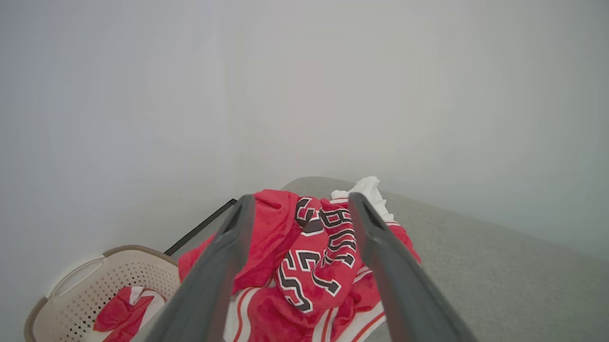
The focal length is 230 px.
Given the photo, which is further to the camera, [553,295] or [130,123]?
[130,123]

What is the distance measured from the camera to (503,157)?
44.1 centimetres

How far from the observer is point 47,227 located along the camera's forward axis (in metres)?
0.408

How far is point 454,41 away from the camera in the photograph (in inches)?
15.76

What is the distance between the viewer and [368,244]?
0.257ft

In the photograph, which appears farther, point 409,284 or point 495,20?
point 495,20

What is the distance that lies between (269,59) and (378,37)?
0.250 metres

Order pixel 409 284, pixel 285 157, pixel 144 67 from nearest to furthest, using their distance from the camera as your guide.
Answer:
pixel 409 284 → pixel 144 67 → pixel 285 157

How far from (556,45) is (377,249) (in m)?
0.518

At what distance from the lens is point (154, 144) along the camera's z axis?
549 millimetres

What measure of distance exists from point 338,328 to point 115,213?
0.554 m

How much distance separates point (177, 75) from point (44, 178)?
32.5 centimetres

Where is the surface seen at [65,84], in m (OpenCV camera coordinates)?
(-0.401, -0.137, 0.374)

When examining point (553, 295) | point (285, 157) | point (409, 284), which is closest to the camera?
point (409, 284)

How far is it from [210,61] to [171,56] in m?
0.110

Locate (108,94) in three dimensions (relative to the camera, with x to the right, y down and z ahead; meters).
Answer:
(-0.375, -0.136, 0.436)

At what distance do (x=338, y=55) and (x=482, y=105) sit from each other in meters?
0.293

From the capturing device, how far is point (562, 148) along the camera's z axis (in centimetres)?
39.5

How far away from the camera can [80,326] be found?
0.451 m

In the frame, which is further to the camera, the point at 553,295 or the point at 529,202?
the point at 529,202

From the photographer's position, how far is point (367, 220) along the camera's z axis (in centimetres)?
8.5

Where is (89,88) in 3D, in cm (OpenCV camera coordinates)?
(-38.7, -13.9, 40.6)

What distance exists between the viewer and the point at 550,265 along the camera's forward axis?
299mm
